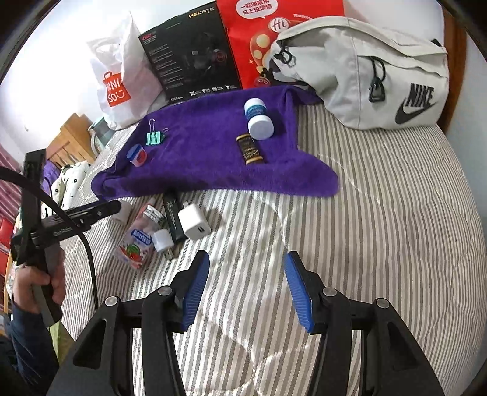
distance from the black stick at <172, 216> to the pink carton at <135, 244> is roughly 0.058 meters
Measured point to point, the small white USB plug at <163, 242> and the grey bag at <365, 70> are 0.333 meters apart.
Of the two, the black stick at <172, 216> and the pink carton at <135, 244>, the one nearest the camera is the pink carton.
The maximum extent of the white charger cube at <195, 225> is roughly 0.040 meters.
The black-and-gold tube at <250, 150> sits 0.243 meters from the camera.
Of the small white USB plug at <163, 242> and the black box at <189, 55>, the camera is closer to the small white USB plug.
